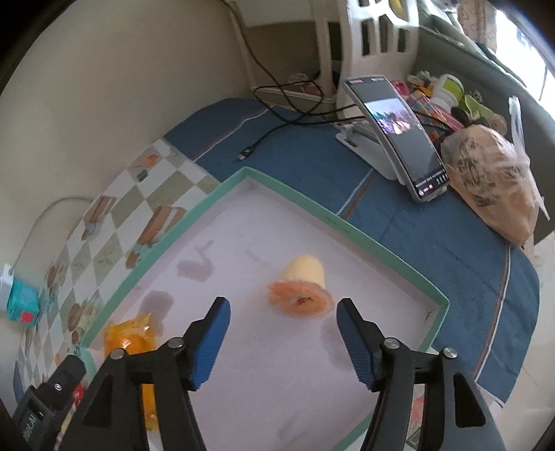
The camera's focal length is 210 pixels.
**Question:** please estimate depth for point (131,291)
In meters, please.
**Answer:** about 0.180m

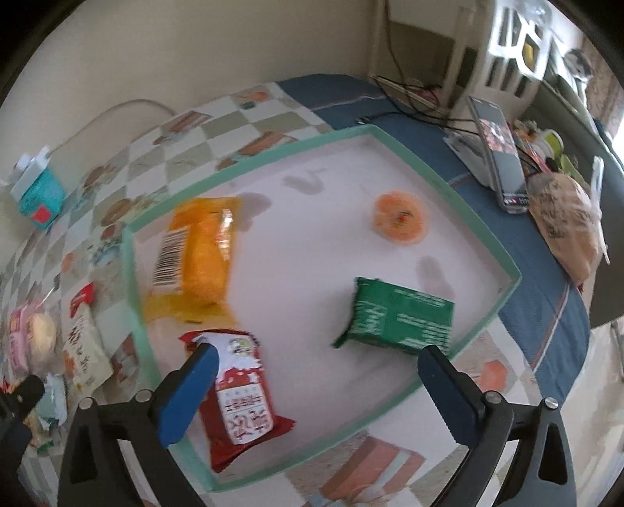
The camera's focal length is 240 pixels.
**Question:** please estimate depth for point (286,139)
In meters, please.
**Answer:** about 0.262m

